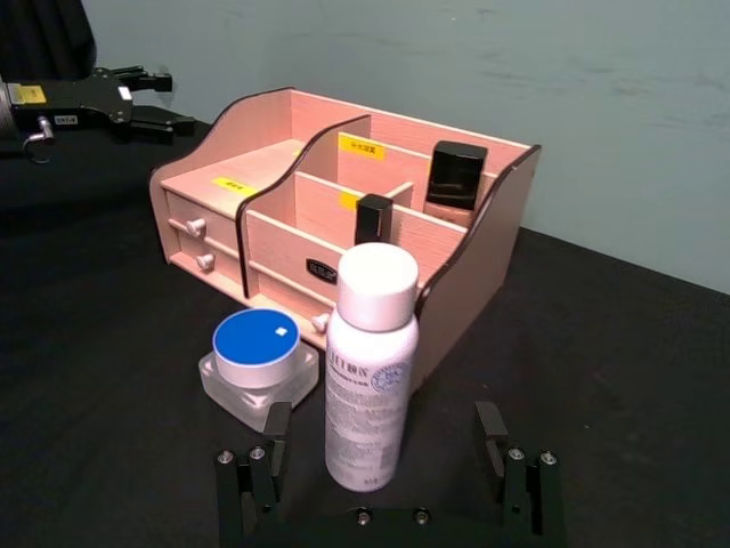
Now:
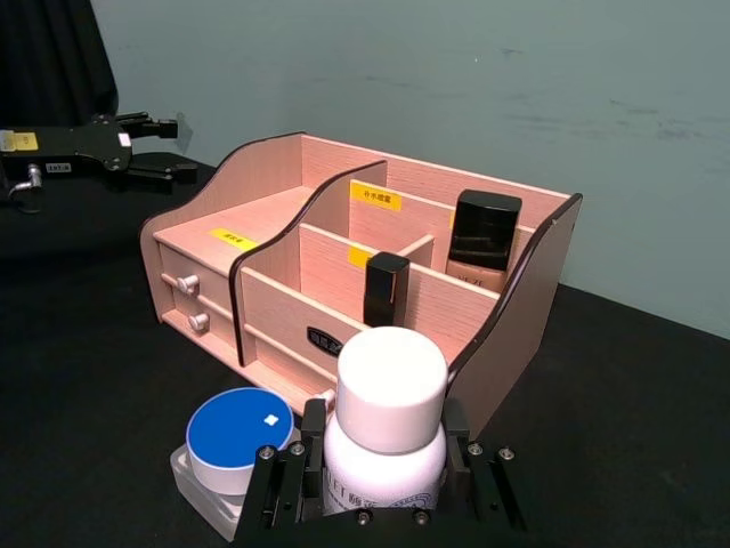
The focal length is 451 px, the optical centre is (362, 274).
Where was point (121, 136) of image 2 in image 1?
[121, 89]
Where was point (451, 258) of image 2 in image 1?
[427, 200]
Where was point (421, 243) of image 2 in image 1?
[402, 189]
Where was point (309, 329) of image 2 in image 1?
[308, 261]
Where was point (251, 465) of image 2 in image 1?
[270, 362]
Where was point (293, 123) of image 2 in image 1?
[278, 77]
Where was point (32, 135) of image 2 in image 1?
[38, 88]
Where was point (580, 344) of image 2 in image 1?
[538, 278]
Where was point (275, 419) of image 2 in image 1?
[284, 331]
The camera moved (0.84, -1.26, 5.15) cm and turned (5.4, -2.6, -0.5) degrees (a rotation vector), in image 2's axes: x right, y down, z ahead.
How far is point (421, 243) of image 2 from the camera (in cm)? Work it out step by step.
In image 1: (402, 189)
Lens distortion: small
With the camera's turn undone = (402, 189) rotated by (-5.4, 2.6, 0.5) degrees = (423, 232)
Shift in y = 232 − 243 = -11 px
Pixels from centre = 232 − 274 = -42 px
Depth = (focal length × move down − pixels from centre × move ahead) / shift = (451 × (-1.26) − (-42) × 5.15) / (-11) = (-568.26 − (-216.3)) / (-11) = -351.96 / (-11) = 32.0 cm
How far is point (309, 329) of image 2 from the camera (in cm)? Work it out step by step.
In image 1: (308, 261)
Lens distortion: small
With the camera's turn undone = (308, 261) rotated by (-5.4, 2.6, 0.5) degrees = (329, 303)
Shift in y = 303 − 329 = -26 px
Pixels from centre = 303 − 274 = 29 px
Depth = (focal length × move down − pixels from centre × move ahead) / shift = (451 × (-1.26) − 29 × 5.15) / (-26) = (-568.26 − 149.35) / (-26) = -717.61 / (-26) = 27.6 cm
